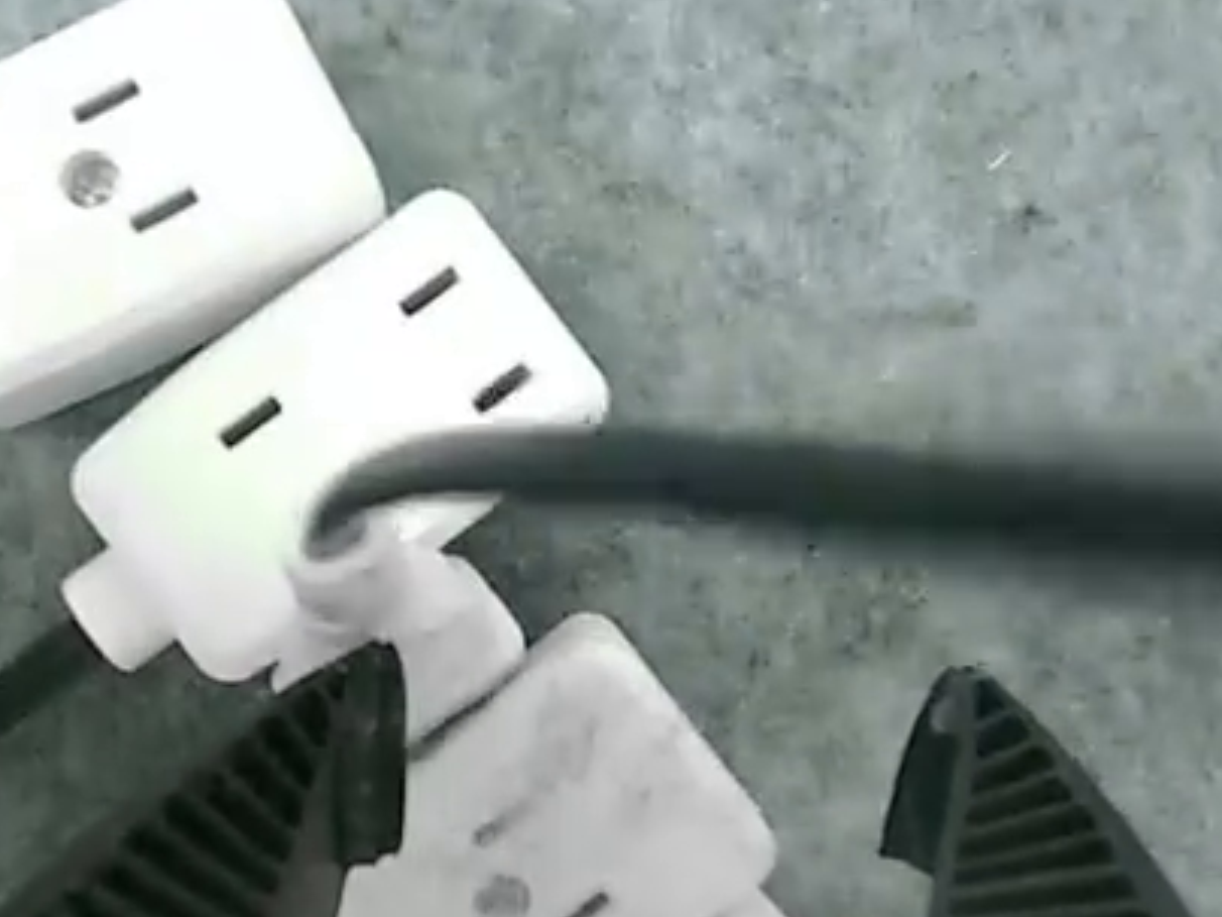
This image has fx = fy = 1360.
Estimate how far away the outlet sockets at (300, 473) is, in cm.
13.6
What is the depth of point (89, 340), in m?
0.130
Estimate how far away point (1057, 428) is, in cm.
16.3
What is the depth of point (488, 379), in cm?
13.6
